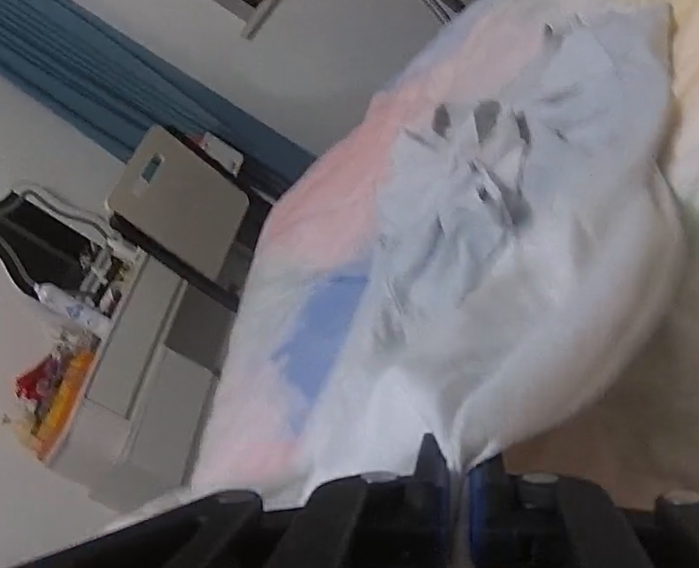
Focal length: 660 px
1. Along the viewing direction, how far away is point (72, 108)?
2213 mm
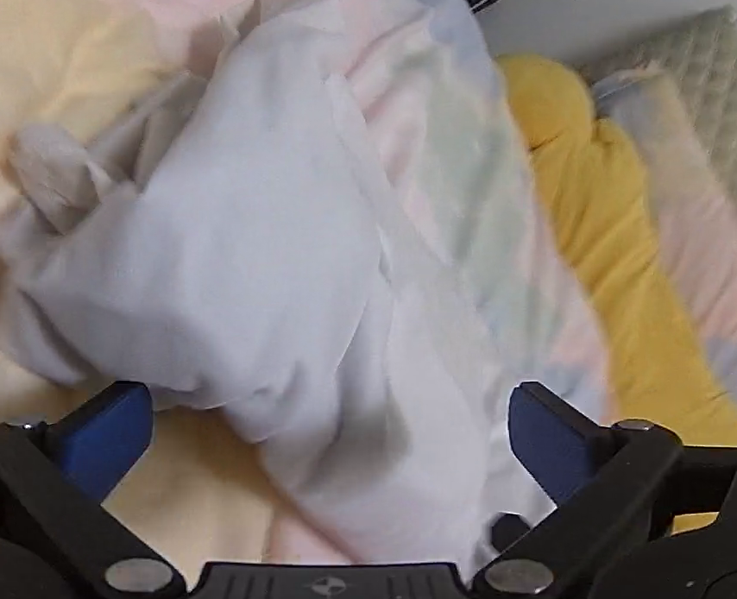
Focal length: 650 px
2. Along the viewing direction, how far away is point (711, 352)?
925 mm
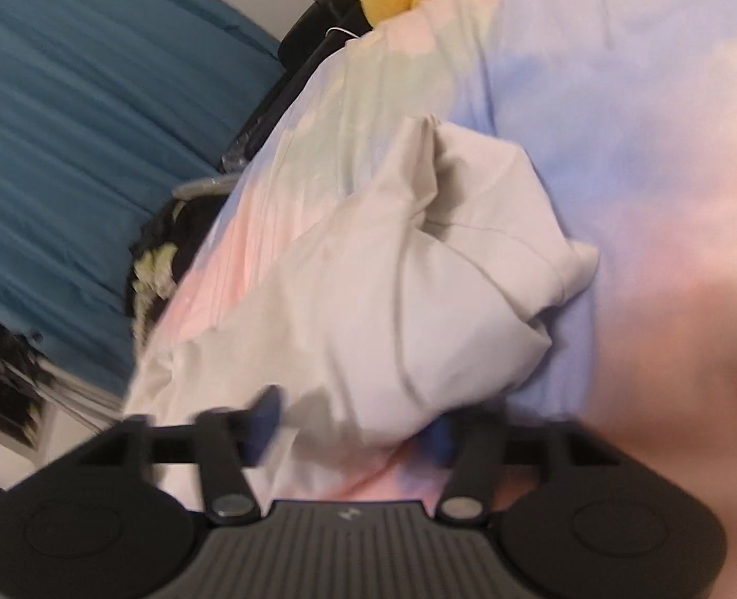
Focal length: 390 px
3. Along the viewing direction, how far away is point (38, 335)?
964 mm
